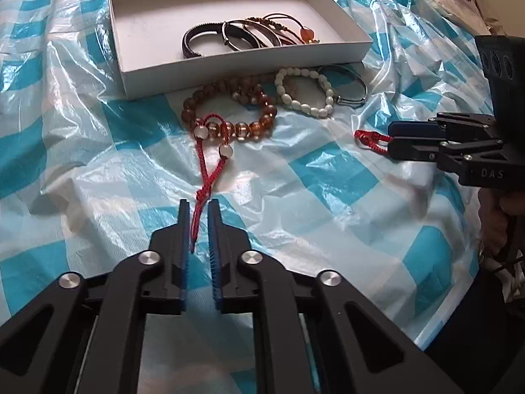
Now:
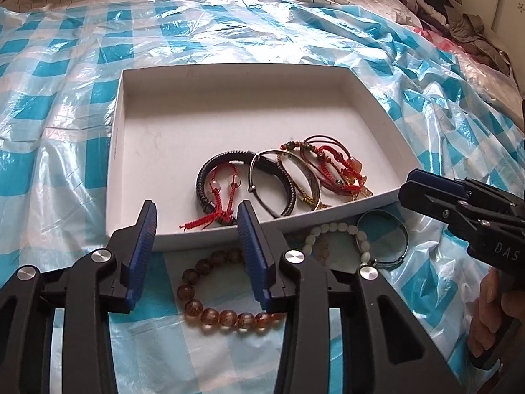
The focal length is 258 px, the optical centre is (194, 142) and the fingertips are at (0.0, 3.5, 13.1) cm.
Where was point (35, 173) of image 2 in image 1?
[46, 62]
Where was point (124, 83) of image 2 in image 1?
out of view
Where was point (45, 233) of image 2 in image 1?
[64, 96]
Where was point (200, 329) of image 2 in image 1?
[206, 141]
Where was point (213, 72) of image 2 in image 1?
out of view
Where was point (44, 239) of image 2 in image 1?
[64, 99]
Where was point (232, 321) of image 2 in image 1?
[231, 131]
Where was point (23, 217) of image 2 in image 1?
[41, 94]
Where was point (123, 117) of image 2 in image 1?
[113, 16]
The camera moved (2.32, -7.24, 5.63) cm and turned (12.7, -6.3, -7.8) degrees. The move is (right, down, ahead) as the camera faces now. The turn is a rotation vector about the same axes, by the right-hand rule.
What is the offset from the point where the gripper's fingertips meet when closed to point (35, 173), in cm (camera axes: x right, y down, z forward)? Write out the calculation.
In image 1: (46, 62)
Lens distortion: too large to triangulate
Depth by eye ≈ 19.0 cm
Right of the camera ≈ -13.7 cm
Down from the camera ≈ 2.6 cm
From the fingertips = (right, down, depth) - fingertips = (-13.7, 2.6, 19.0) - (0.0, 3.5, 13.1) = (-13.7, -0.9, 5.9) cm
Between the fingers? no
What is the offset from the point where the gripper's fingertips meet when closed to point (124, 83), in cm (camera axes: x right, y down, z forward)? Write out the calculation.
In image 1: out of view, so can't triangulate
Depth by eye ≈ 26.6 cm
Right of the camera ≈ -7.6 cm
Down from the camera ≈ -6.3 cm
From the fingertips = (right, down, depth) - fingertips = (-7.6, -6.3, 26.6) - (0.0, 3.5, 13.1) = (-7.6, -9.8, 13.5) cm
Between the fingers? no
